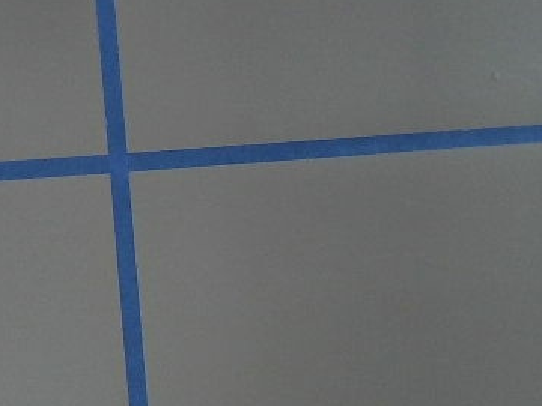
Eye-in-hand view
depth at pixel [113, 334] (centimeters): 36.2
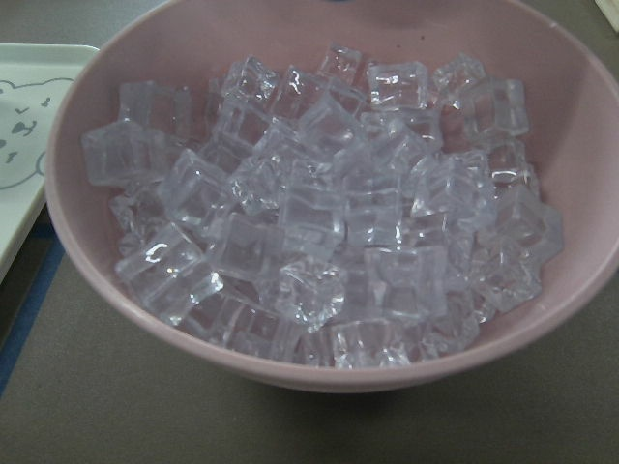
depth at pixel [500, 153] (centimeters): 19.7
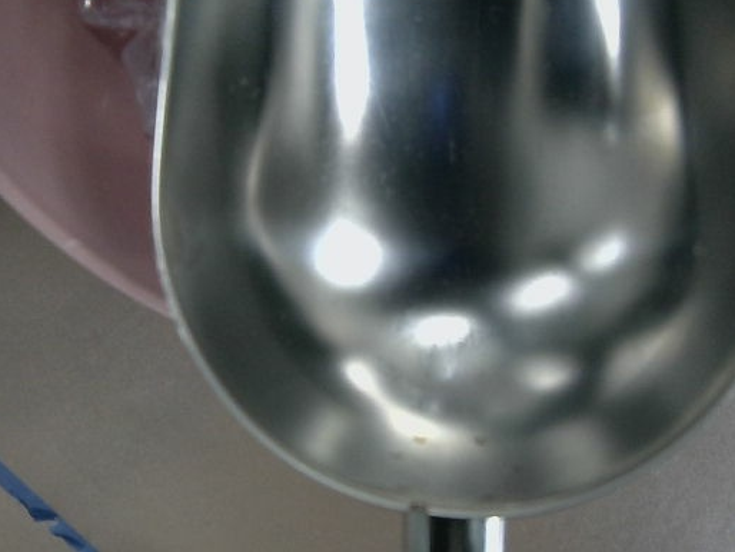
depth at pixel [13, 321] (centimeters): 25.5
